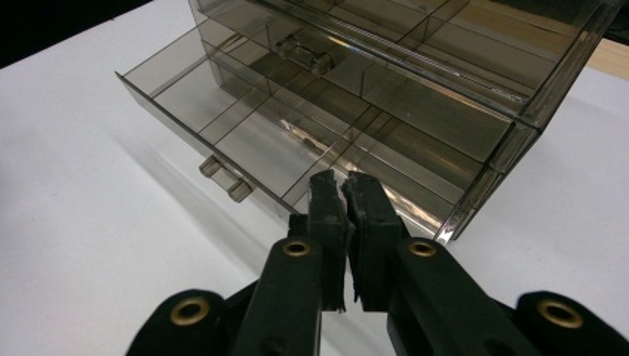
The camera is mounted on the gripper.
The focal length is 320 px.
Operator: What depth would a depth sensor at the camera report for the spot at pixel (x=209, y=117)? A rough figure will do.
Robot: around 270 mm
Operator: camera to the spot at pixel (x=218, y=109) longer than camera to the spot at pixel (x=131, y=229)? (Y/N)
Robot: Y
Operator: I'd like the distance from the camera to the spot at pixel (x=295, y=51). A rough figure will do.
Robot: around 178 mm
Operator: What's the camera depth reading for the spot at pixel (x=534, y=205)? A rough figure will do.
Robot: around 213 mm
Operator: How far does the camera sit from the spot at pixel (x=261, y=25)? A rough figure will do.
Robot: around 190 mm
Operator: Camera-to-spot at pixel (x=608, y=86) range? A rough figure will do.
Robot: around 273 mm
Operator: What is the Euclidean distance between the spot at pixel (x=261, y=25) and the spot at pixel (x=209, y=117)? A rough figure will do.
Robot: around 105 mm
Operator: What's the length of the vector from the spot at pixel (x=295, y=51) to the spot at pixel (x=131, y=229)? A rough figure will do.
Robot: around 158 mm
